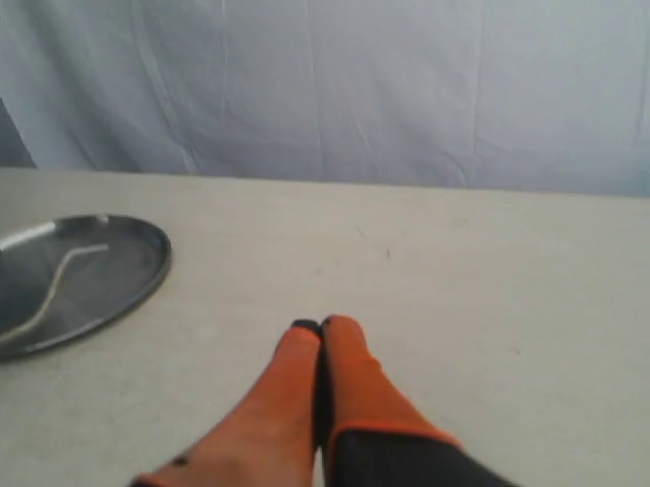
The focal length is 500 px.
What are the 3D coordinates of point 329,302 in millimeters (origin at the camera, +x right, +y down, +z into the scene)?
(6, 79, 485)

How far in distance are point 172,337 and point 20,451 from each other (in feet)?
0.454

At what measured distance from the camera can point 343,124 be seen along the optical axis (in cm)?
77.2

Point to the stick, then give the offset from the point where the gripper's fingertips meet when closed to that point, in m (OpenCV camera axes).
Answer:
(56, 285), offset (-0.280, 0.036, 0.410)

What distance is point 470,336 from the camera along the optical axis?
0.432 metres

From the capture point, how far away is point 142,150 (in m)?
0.904

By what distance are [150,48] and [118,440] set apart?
625mm

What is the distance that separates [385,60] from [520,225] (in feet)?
0.976

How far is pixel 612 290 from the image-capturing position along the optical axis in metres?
0.475

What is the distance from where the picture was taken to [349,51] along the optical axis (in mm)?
714

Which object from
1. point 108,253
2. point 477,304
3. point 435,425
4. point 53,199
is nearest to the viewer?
point 435,425

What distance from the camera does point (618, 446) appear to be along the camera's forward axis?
335 millimetres

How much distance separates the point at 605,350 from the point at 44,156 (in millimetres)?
989

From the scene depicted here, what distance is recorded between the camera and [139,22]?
781mm

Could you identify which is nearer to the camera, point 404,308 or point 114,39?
point 404,308

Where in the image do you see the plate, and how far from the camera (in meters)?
(133,275), 0.538 meters

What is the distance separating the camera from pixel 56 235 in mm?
623

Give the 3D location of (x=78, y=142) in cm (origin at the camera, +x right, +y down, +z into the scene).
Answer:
(-45.5, -14.7, 94.0)

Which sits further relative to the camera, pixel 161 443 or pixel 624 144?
pixel 624 144
